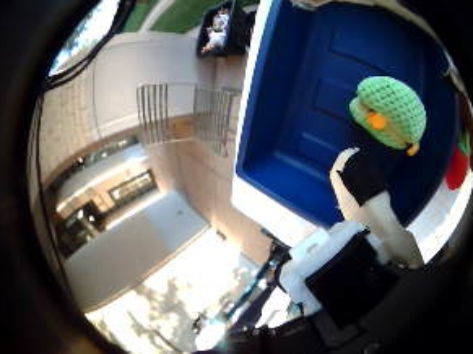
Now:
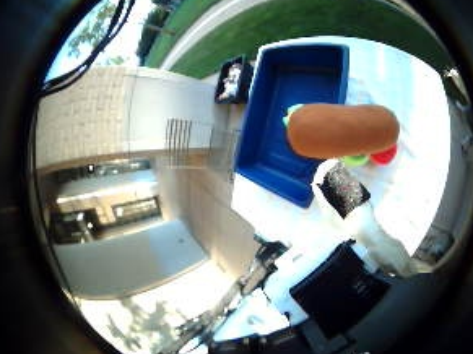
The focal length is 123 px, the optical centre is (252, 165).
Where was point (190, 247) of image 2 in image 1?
[190, 218]
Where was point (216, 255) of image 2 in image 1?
[216, 223]
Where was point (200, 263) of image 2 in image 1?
[201, 233]
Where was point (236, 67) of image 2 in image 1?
[223, 13]
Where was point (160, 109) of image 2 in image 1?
[127, 77]
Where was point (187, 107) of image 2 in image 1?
[161, 68]
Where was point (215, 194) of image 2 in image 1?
[208, 163]
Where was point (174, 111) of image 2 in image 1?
[145, 75]
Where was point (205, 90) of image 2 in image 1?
[183, 44]
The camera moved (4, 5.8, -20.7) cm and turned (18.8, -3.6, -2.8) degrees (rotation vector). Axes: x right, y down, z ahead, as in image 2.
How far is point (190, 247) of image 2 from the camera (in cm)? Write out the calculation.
In image 1: (190, 218)
Lens distortion: too large to triangulate
Depth ≈ 285.2 cm
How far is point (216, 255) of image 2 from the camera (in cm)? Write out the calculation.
In image 1: (216, 223)
Lens distortion: too large to triangulate
Depth ≈ 235.4 cm
